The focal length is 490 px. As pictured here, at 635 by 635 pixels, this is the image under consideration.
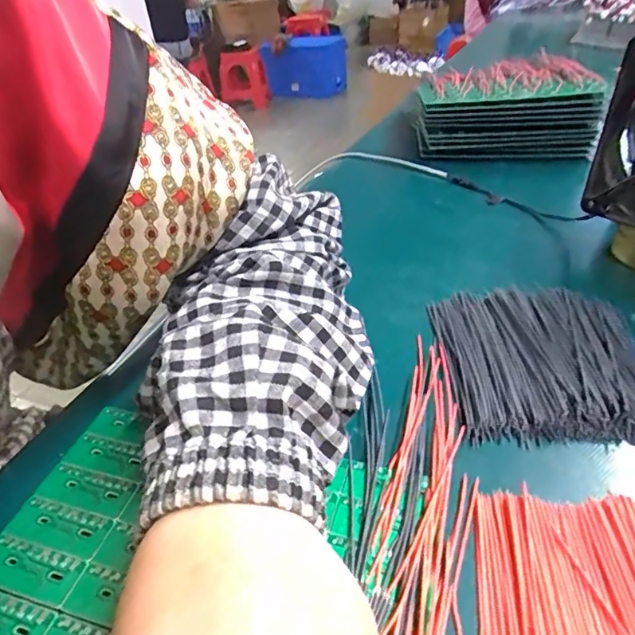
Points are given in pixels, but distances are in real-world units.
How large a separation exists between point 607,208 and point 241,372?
0.318 metres

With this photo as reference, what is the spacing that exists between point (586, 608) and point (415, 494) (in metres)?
0.076

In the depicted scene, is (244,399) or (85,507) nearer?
(244,399)

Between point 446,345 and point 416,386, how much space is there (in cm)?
4.4

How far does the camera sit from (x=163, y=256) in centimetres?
23.4

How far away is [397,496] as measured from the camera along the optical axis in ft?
0.745

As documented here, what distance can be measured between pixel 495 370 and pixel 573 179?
0.304 meters

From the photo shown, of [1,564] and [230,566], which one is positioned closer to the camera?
[230,566]

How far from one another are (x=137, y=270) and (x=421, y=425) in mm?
163

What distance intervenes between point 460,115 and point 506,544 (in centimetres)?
46.6

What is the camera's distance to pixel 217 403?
18.7cm

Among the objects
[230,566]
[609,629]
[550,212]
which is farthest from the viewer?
[550,212]

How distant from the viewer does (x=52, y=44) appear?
0.626 ft

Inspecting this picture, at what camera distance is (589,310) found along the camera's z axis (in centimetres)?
31.4

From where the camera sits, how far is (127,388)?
318 mm

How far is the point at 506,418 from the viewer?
26.1 centimetres

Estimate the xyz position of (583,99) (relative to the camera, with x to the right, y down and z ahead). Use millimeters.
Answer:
(256, -209, 483)

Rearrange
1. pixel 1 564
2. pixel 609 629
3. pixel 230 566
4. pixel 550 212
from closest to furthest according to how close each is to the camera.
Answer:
pixel 230 566 → pixel 609 629 → pixel 1 564 → pixel 550 212

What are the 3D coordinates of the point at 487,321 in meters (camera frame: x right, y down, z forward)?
(0.110, 0.003, 0.322)

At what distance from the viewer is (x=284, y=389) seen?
0.613 feet

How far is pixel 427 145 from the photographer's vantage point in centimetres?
56.3

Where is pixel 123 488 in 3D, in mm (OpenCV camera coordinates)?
(-95, 84, 239)

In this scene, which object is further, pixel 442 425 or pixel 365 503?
pixel 442 425
